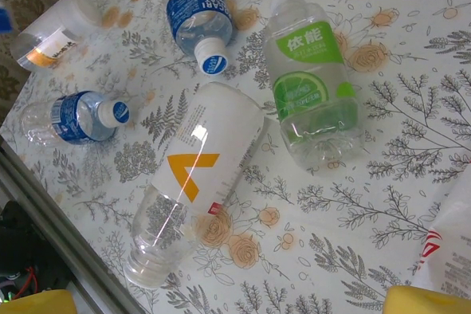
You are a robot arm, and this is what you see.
If the robot collected items in top-down order as shown in the photo, which of the green-labelled bottle near (x=311, y=81) or the white-labelled bottle near (x=196, y=166) would be collected earlier? the green-labelled bottle
To push the green-labelled bottle near (x=311, y=81) off the farther of the photo's left and right edges, which side of it do I poke, right or left? right
Suppose the green-labelled bottle near (x=311, y=81) stays put and the white-labelled bottle near (x=196, y=166) gets nudged away from it. Seen from the camera, does the white-labelled bottle near (x=196, y=166) slide right or left? left
